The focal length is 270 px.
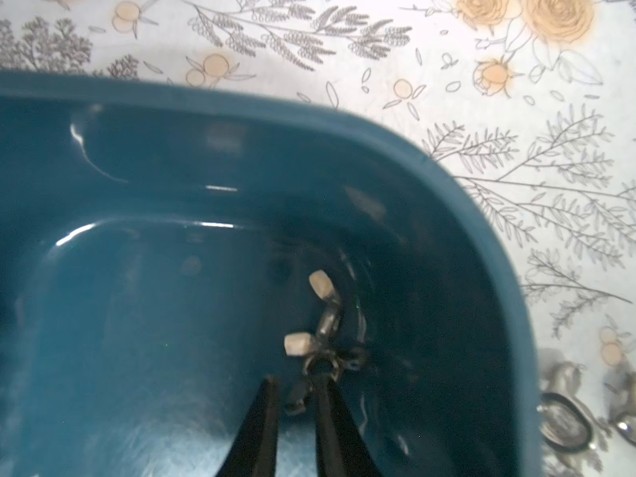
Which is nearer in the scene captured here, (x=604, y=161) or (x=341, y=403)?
(x=341, y=403)

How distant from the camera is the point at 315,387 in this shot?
103mm

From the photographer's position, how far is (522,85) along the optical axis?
142 millimetres

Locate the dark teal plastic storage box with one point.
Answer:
[205, 97]

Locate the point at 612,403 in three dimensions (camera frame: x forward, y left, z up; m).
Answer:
(0.131, -0.131, -0.069)

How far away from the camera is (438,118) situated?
134mm

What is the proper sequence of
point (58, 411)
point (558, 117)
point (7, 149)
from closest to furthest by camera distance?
point (7, 149)
point (58, 411)
point (558, 117)

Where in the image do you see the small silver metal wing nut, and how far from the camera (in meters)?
(326, 320), 0.108 meters

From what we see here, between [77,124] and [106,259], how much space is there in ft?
0.199

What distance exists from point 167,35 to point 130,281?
105mm

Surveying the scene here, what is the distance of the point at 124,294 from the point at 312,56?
12.8cm

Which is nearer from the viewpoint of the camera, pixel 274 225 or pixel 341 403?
pixel 341 403

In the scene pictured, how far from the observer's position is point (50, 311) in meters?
0.096

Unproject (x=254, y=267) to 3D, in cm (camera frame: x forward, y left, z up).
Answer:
(11.0, 2.6, -1.1)

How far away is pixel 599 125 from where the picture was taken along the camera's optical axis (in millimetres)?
146

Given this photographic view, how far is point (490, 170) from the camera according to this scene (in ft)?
0.443

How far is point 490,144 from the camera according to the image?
13.6 cm

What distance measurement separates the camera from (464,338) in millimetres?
69

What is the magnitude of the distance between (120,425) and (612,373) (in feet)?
0.693
